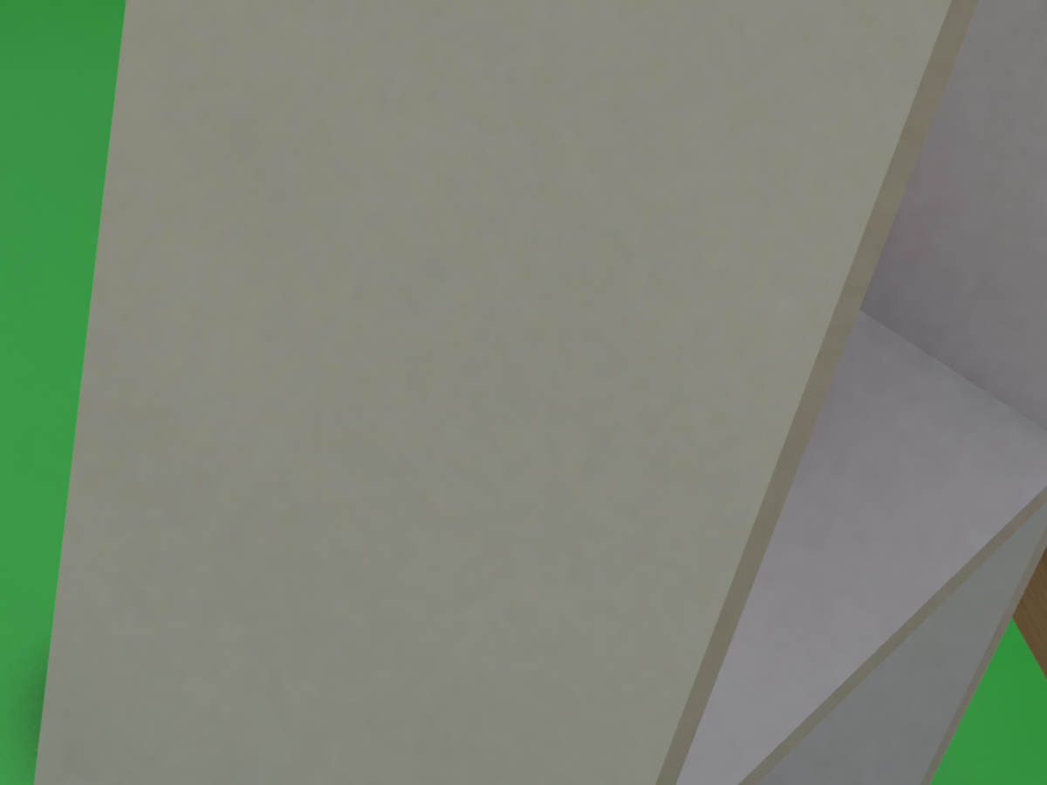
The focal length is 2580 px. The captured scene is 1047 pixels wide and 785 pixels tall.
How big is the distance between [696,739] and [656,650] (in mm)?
100

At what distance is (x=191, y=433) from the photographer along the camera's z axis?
23.21 inches

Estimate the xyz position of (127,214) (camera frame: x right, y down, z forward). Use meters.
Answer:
(-0.087, -0.039, 0.567)

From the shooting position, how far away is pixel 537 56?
0.469 meters

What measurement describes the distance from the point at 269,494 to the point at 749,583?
0.124 metres

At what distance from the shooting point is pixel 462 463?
1.753ft

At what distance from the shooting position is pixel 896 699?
810mm

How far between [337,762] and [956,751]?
17.46 inches

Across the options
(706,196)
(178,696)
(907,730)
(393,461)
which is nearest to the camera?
(706,196)

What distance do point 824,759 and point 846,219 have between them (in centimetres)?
43.1

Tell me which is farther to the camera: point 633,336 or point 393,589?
point 393,589

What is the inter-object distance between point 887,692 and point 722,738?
205 mm

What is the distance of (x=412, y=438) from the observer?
541 mm

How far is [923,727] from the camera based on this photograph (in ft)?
2.652

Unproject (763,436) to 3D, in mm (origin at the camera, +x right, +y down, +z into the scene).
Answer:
(44, 8, 477)

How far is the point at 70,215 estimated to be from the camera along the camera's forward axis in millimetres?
1123

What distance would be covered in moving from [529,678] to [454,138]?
0.126 meters

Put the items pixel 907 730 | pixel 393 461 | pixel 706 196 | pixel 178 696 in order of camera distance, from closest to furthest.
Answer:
pixel 706 196 < pixel 393 461 < pixel 178 696 < pixel 907 730

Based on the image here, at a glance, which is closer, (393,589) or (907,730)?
(393,589)

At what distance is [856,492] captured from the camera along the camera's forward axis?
0.691m

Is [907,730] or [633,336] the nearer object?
[633,336]

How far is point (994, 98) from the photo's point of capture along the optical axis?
68.6cm

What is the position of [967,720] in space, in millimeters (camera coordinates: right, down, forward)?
(174, 129, 1012)
